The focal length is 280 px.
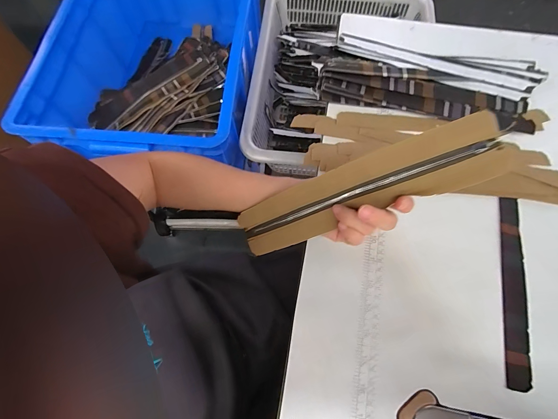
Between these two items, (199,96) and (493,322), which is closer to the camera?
(493,322)

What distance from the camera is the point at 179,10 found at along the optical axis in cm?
75.9

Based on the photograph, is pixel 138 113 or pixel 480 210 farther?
pixel 138 113

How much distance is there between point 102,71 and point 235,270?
52.9 centimetres

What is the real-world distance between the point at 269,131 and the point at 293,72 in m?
0.154

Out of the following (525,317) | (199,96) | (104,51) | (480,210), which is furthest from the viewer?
(104,51)

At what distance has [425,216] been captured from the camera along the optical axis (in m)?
0.333

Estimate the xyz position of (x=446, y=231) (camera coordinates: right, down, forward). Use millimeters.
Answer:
(194, 25, 329)

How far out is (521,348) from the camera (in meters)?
0.286

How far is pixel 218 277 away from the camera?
19.13 inches

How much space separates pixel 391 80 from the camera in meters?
0.377

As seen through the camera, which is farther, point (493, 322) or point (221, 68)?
point (221, 68)

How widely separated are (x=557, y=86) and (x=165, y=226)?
97.8 centimetres

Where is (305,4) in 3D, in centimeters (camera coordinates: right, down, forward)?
(6.2, -48.4, 67.3)

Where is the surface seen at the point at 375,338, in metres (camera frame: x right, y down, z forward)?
(0.099, 0.134, 0.294)

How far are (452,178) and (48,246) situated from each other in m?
0.309

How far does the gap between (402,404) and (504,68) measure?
1.384 ft

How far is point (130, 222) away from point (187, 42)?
1.590ft

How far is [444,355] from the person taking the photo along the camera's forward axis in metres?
0.287

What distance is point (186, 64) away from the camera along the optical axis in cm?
54.8

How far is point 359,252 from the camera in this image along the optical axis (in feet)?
1.058

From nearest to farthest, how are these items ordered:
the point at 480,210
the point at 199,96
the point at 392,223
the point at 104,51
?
the point at 392,223 → the point at 480,210 → the point at 199,96 → the point at 104,51

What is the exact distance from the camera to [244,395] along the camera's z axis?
0.437 meters
